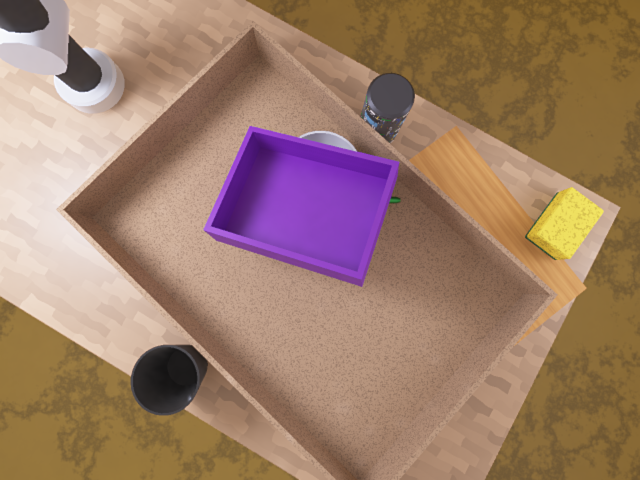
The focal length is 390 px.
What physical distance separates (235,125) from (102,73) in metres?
0.221

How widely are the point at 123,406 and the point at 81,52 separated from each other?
113.2 cm

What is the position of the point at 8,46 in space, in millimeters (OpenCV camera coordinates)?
(-381, -237, 476)

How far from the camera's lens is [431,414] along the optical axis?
56.5 centimetres

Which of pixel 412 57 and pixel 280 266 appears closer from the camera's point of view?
pixel 280 266

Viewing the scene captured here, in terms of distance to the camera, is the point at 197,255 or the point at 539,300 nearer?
the point at 539,300

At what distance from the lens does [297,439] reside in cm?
52.9

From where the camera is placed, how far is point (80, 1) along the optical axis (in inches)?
26.41

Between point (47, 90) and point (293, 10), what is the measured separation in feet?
3.483

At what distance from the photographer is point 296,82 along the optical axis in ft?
2.082

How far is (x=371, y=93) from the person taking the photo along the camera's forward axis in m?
0.530

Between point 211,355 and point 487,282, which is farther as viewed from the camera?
point 487,282

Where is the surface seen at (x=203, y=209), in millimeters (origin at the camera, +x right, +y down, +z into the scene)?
(-188, -49, 629)

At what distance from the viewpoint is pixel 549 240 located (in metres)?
0.595

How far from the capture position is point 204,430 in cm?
127.9

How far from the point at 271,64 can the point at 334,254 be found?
35.3cm

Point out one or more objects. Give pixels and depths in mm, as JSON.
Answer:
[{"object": "can", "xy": [388, 104], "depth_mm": 529}, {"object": "tray", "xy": [304, 203], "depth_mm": 559}, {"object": "sponge", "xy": [564, 224], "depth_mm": 598}, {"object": "cup", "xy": [168, 378], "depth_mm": 593}]

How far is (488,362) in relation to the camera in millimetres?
546
